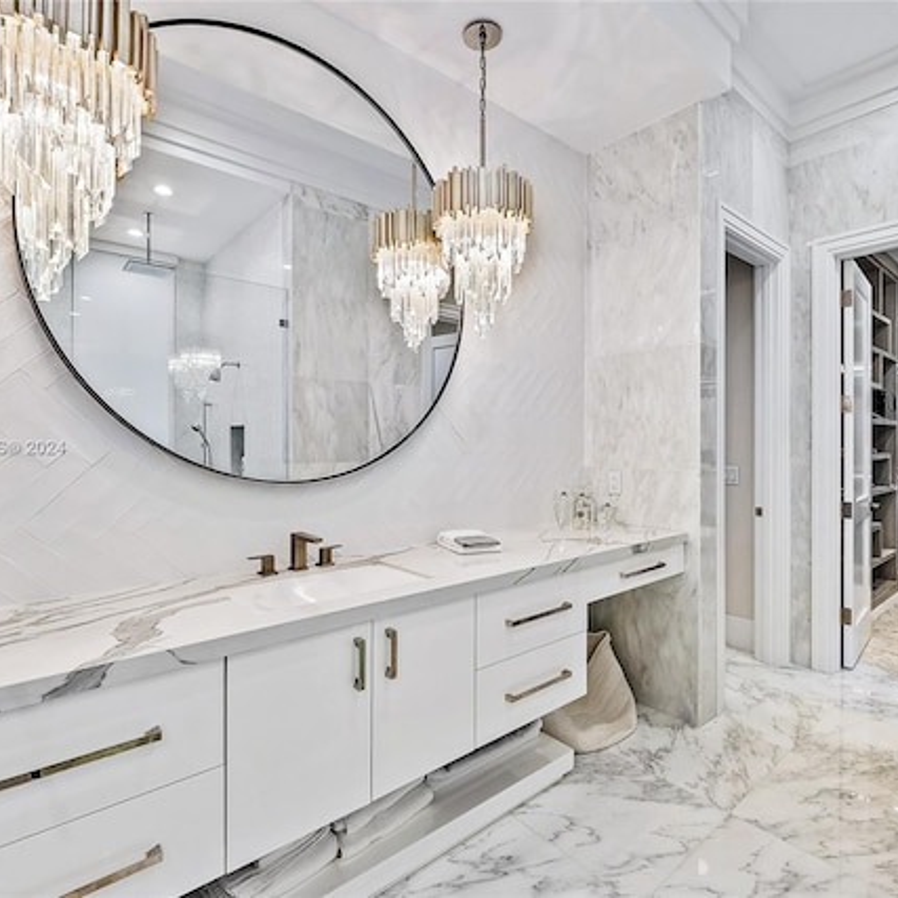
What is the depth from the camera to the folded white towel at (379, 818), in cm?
175.0
